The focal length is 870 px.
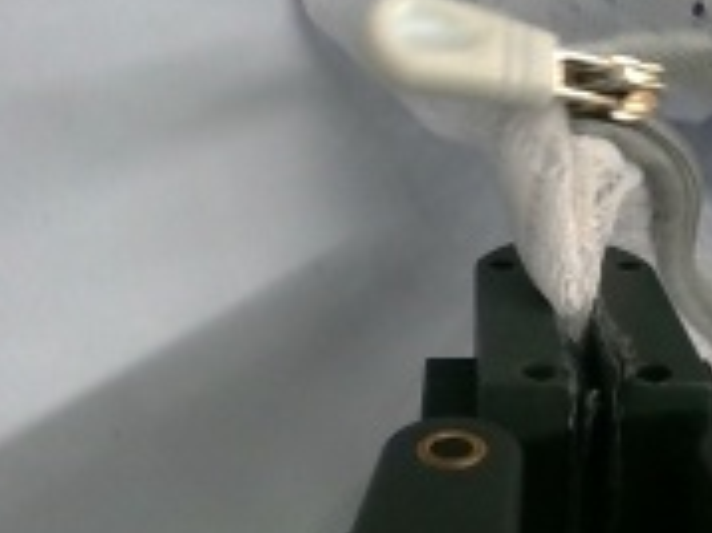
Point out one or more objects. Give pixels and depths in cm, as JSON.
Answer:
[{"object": "metal slider", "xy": [610, 85], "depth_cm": 9.1}]

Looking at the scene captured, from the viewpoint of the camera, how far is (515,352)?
8.2 centimetres

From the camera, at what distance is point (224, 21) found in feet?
0.425

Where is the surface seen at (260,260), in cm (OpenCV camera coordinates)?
(-1.2, -0.1, 11.8)

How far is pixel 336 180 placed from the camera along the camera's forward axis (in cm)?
13.1

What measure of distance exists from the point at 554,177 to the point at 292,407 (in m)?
0.046

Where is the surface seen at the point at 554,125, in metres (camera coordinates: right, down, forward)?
(0.021, -0.015, 0.090)

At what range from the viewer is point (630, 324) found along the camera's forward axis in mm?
85

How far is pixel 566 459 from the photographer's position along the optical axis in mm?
77

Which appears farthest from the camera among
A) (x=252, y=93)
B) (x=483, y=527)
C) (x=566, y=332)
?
(x=252, y=93)

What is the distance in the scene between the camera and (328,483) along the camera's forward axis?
0.112m

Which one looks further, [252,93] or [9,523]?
[252,93]

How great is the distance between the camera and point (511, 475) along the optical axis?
0.215 ft

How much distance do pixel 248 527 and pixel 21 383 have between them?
0.097ft

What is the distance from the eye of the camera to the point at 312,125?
13.3 centimetres

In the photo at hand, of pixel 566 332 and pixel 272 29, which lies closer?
pixel 566 332
